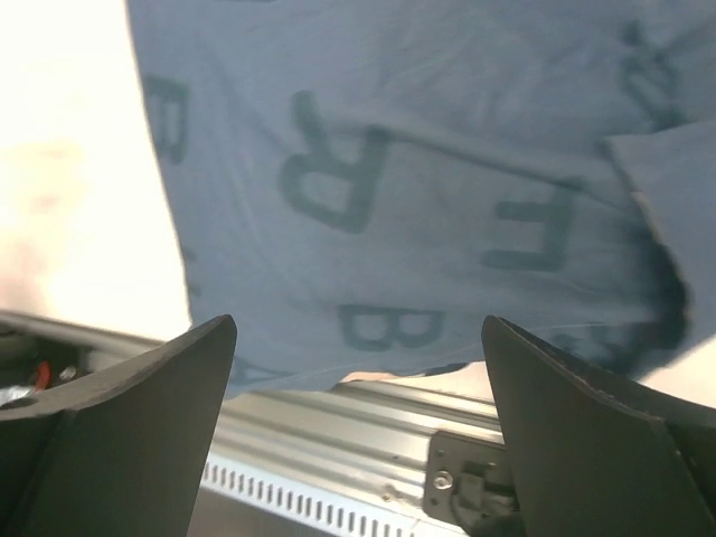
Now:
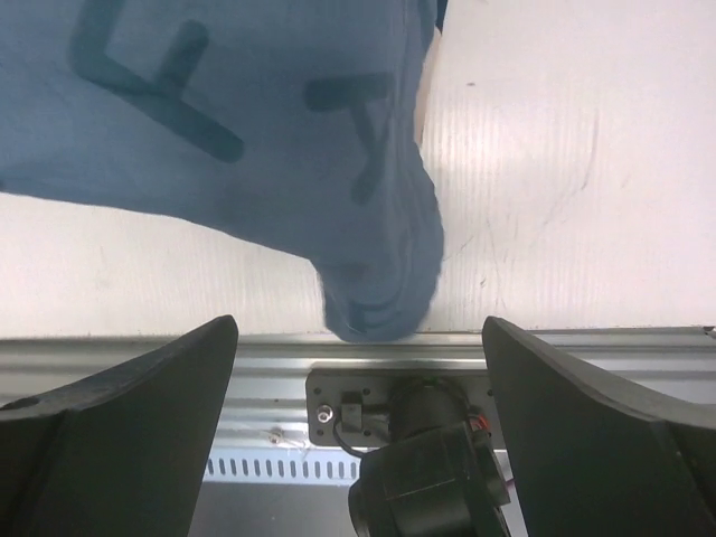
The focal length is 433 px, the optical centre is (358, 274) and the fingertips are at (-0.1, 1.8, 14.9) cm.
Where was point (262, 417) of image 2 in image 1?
[377, 470]
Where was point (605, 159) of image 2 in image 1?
out of view
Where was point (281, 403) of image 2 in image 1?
[399, 460]
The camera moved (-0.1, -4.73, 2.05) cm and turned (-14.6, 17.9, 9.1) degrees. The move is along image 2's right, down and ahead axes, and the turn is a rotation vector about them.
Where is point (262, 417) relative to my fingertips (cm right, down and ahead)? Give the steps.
In image 1: (377, 470)
Lens distortion: small
Corrected for the turn = (377, 470) rotated by (14.6, -17.9, -9.1) degrees = (264, 357)
Shift in y = 357 - 417 = -60 px
Pixels from centre = 357 - 274 = 83 px
Depth = (focal length · move down - pixels from centre · move ahead) / shift = (433 · (-4.73) - 83 · 2.05) / (-60) = (-2048.09 - 170.15) / (-60) = -2218.24 / (-60) = 37.0 cm
Right of the camera = (x - centre x) · depth / focal length = (262 - 358) · 37.0 / 433 = -8.2 cm
Down from the camera = (y - centre y) · depth / focal length = (417 - 274) · 37.0 / 433 = 12.2 cm
Offset = (right, down, depth) - fingertips = (-8.2, 12.2, 37.0) - (-0.1, 1.8, 14.9) = (-8.1, 10.4, 22.1) cm
Between the fingers? no
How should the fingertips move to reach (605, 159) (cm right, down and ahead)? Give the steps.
In image 1: out of view, so can't triangulate
Depth by eye ≈ 30.0 cm
Right of the camera ≈ 17.4 cm
Down from the camera ≈ -8.1 cm
Offset = (right, down, depth) - fingertips = (17.4, -8.1, 30.0) - (-0.1, 1.8, 14.9) = (17.5, -9.9, 15.1) cm
Between the fingers? no
